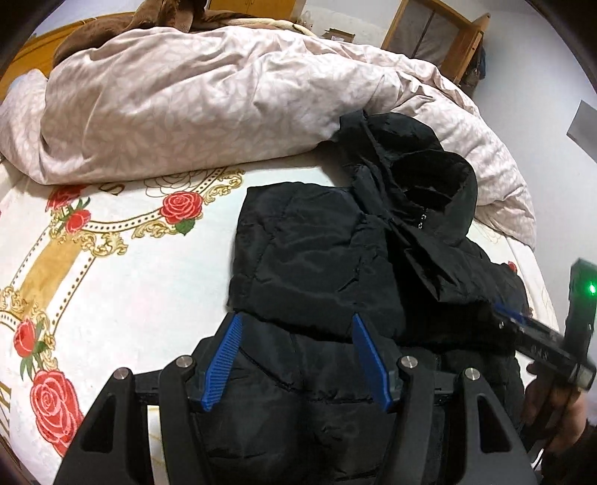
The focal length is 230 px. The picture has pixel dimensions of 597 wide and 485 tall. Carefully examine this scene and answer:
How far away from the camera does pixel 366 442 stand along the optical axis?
139mm

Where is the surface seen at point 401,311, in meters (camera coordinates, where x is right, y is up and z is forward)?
(0.103, -0.054, 0.201)

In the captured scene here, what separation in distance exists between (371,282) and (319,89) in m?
0.305

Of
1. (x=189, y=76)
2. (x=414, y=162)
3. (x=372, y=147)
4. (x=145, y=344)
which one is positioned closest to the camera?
(x=145, y=344)

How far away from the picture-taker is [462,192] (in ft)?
1.068

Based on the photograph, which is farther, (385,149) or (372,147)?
(385,149)

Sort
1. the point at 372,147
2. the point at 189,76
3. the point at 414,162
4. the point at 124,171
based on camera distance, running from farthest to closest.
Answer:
the point at 414,162 → the point at 372,147 → the point at 124,171 → the point at 189,76

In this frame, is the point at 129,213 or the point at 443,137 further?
the point at 443,137

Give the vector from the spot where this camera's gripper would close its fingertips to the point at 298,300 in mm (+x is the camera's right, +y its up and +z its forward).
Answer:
(3, -3, 60)

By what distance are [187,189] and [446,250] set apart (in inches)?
13.36

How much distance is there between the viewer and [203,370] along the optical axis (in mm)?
71

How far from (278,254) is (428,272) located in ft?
0.443

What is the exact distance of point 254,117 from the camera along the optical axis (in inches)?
10.93

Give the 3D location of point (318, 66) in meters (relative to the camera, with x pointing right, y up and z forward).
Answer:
(0.039, 0.312, 0.283)

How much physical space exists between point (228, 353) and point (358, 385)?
0.136 metres

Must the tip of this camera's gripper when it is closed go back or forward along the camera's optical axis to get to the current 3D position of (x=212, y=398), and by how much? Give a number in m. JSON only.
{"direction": "back", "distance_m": 0.066}

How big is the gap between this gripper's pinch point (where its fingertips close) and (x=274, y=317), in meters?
0.060

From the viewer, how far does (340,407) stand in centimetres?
15.7

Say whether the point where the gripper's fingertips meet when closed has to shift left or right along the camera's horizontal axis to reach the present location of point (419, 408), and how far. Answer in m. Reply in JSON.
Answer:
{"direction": "right", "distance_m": 0.037}

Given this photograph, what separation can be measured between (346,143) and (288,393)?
357 millimetres

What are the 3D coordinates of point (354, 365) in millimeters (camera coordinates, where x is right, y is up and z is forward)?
(52, -97, 181)

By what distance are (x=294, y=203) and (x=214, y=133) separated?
6.42 inches

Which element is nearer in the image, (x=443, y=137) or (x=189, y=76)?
(x=189, y=76)

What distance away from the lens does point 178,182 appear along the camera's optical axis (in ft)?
1.006

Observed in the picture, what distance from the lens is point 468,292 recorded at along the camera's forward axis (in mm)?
164

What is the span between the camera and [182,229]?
0.260 m

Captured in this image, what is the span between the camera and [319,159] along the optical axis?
1.413 ft
